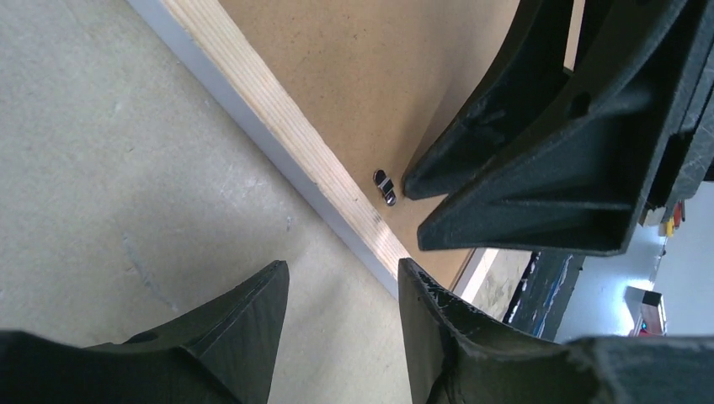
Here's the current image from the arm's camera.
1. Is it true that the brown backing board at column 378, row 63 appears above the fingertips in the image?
yes
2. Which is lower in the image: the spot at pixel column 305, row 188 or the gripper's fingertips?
the gripper's fingertips
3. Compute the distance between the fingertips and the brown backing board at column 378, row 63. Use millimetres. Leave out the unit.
95
